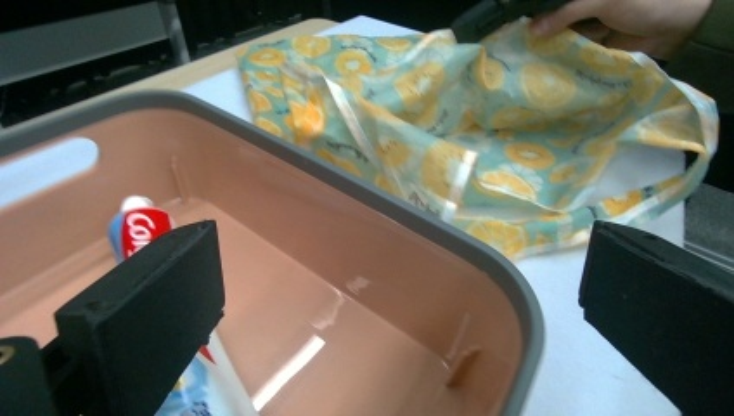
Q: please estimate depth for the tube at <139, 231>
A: 21.0 cm.
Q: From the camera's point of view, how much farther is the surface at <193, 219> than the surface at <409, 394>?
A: 7.6 cm.
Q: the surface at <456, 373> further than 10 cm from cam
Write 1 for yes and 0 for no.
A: 1
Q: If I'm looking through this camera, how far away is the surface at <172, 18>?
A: 157.8 cm.
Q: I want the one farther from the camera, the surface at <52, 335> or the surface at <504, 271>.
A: The surface at <52, 335>.
